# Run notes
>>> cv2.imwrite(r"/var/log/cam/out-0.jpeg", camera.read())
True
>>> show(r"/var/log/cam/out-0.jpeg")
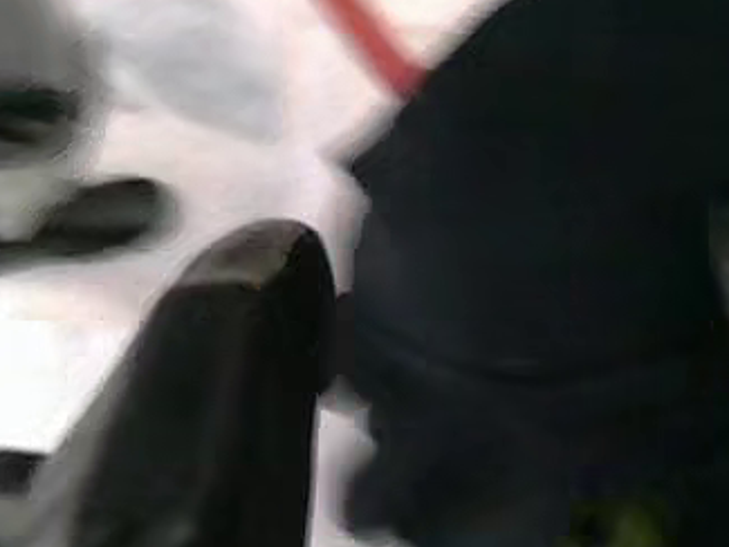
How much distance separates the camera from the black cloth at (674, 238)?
9.9 cm.
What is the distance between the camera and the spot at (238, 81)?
85.4 cm.
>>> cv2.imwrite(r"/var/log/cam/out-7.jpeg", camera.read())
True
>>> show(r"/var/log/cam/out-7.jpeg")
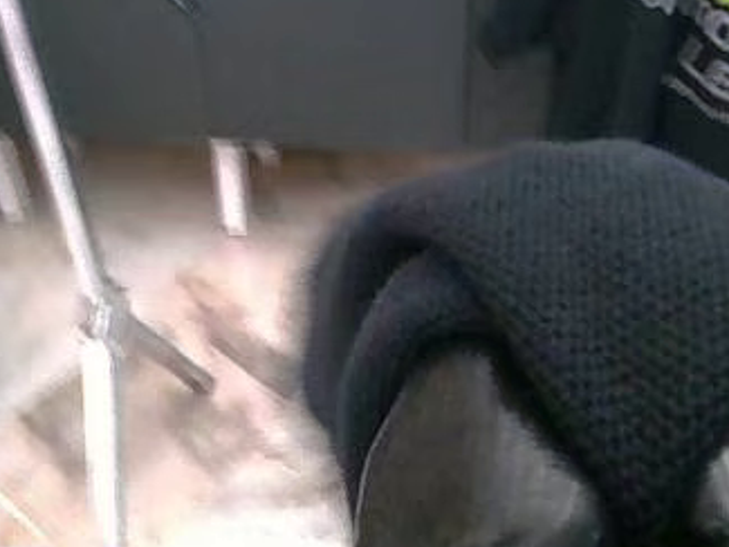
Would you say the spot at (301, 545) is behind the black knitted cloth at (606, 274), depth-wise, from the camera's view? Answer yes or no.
Yes.
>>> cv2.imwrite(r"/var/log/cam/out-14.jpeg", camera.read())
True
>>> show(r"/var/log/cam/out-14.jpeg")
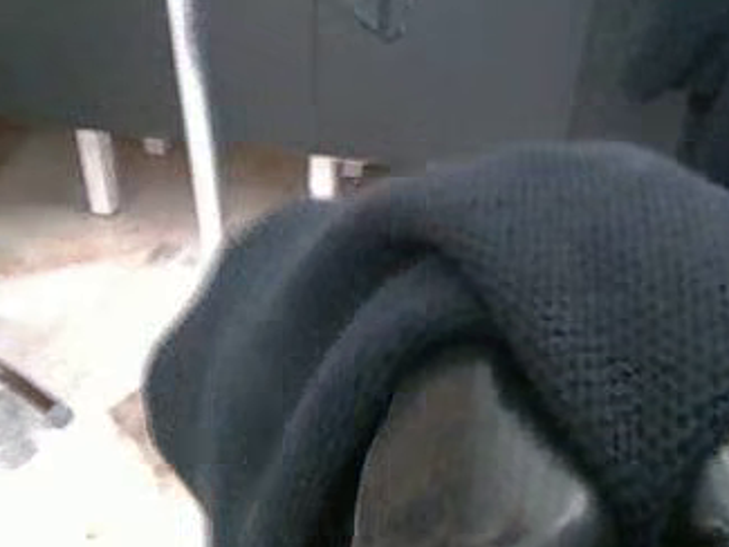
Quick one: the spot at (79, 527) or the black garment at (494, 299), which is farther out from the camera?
The spot at (79, 527).
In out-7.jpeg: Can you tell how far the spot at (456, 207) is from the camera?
7.0 cm.
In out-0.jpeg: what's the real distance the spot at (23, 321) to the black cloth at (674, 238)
77.6 cm.
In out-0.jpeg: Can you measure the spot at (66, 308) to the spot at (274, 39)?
31.2 cm.
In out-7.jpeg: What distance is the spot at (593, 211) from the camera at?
6.7 cm.
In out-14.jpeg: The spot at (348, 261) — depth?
8.4 cm.
